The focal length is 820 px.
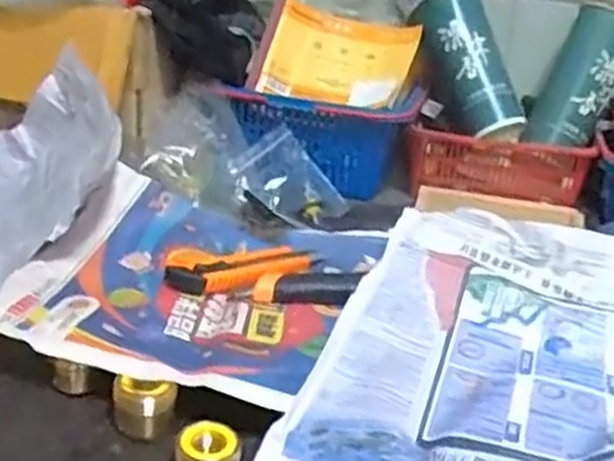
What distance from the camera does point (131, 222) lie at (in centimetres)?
72.0

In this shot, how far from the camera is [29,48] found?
851 mm

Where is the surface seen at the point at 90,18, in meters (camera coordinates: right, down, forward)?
(-0.217, -0.213, 0.806)

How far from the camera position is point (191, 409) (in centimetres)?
53.1

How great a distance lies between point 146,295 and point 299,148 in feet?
0.992

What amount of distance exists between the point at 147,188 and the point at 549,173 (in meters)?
0.433

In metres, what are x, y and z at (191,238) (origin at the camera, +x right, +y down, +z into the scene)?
(-0.107, 0.008, 0.752)

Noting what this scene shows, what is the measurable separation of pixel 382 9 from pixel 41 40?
402 millimetres

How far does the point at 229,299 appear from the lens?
65.2 centimetres

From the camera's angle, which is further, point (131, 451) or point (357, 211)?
point (357, 211)

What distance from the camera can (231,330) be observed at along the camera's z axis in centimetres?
61.4

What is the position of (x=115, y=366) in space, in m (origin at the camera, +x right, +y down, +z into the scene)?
(-0.131, 0.093, 0.551)

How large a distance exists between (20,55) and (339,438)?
567 mm

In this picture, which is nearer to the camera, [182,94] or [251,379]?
[251,379]

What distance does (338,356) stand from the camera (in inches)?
22.40

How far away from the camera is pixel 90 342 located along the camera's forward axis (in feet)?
1.853

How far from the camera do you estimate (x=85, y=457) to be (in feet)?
1.665

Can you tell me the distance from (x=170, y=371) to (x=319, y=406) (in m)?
0.102

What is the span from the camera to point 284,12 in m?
0.922

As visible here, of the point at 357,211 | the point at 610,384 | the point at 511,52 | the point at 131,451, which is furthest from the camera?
the point at 511,52

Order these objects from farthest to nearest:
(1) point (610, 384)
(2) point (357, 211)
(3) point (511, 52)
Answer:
1. (3) point (511, 52)
2. (2) point (357, 211)
3. (1) point (610, 384)

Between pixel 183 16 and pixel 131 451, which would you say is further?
pixel 183 16

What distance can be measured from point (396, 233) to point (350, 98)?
240 millimetres
